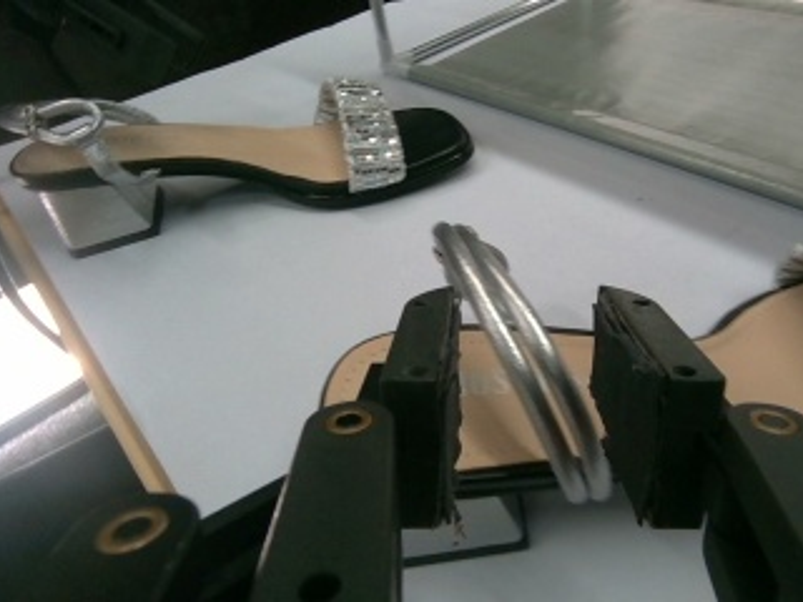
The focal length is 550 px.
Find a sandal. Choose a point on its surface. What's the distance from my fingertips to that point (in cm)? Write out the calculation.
Where the fingertips would meet: at (523, 342), depth ~ 11.2 cm
Sandal: at (372, 151), depth ~ 29.6 cm
Forward = object depth - fingertip depth = 29.6 - 11.2 = 18.4 cm
Right of the fingertips ~ -6.7 cm
Down from the fingertips ~ -9.0 cm
Distance = sqrt(forward**2 + right**2 + down**2) = sqrt(18.4**2 + (-6.7)**2 + (-9.0)**2) = 21.6 cm
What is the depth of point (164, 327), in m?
0.26
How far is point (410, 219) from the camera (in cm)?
29.8
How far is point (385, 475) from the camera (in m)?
0.06
